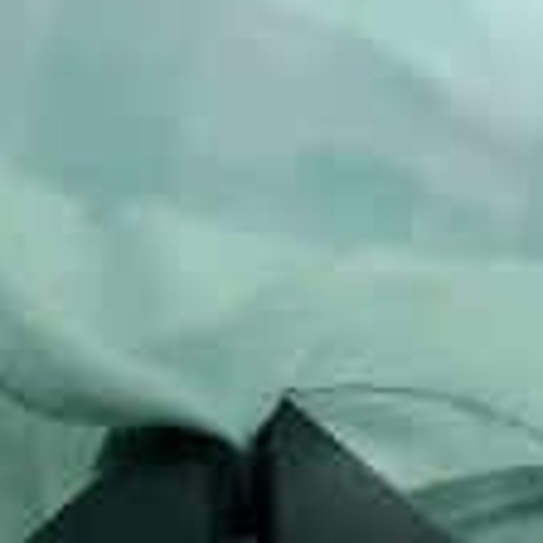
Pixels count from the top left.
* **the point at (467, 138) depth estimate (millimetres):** 345
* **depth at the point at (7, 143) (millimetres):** 277
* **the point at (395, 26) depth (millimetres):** 331
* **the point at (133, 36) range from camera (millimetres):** 293
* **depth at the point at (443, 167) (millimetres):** 341
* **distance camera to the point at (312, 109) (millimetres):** 319
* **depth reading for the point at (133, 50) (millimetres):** 293
